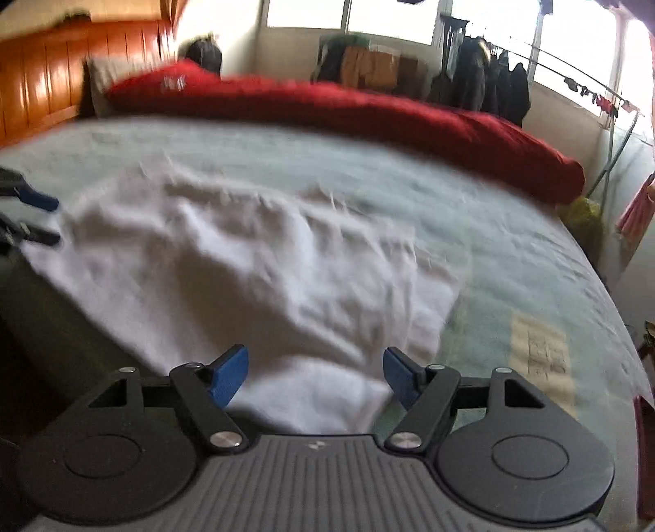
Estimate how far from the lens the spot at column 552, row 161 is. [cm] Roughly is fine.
About 59 centimetres.
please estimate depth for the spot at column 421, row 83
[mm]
About 1619 millimetres.
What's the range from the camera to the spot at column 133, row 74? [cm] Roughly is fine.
About 105 centimetres.
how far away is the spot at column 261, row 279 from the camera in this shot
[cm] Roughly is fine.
About 23 centimetres.
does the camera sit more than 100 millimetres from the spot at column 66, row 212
Yes.
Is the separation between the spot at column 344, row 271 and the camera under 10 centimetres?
No.
